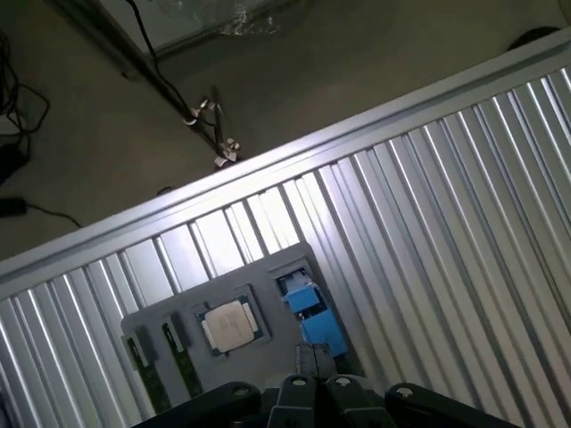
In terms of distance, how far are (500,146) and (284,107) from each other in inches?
36.58

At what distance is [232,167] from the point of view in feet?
1.177

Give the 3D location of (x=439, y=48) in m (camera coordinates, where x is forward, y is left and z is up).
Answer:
(1.227, -0.545, 0.599)

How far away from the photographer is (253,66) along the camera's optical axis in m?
1.221

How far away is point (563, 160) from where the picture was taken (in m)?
0.364

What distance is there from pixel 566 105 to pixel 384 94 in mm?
905

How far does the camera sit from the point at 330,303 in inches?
13.85

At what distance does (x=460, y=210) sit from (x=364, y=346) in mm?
171

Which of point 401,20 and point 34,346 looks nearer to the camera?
point 34,346

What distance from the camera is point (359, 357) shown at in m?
0.353

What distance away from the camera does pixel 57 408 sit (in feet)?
1.156

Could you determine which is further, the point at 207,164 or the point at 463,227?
the point at 207,164

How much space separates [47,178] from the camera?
119.4 centimetres

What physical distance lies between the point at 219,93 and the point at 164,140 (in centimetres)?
25.2

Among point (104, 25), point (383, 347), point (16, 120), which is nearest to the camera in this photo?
point (104, 25)

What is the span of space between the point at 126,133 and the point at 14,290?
967 millimetres

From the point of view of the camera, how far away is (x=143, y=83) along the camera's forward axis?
1.221 metres

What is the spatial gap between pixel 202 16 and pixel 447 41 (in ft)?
2.774

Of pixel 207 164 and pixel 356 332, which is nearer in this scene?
pixel 356 332

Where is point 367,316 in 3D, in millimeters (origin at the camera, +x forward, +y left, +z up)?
(355, -83, -100)

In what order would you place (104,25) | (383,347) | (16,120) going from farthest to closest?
(16,120) → (383,347) → (104,25)

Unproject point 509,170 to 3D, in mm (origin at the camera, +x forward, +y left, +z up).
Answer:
(363, -235, 49)

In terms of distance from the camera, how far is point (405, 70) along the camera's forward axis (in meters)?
1.221
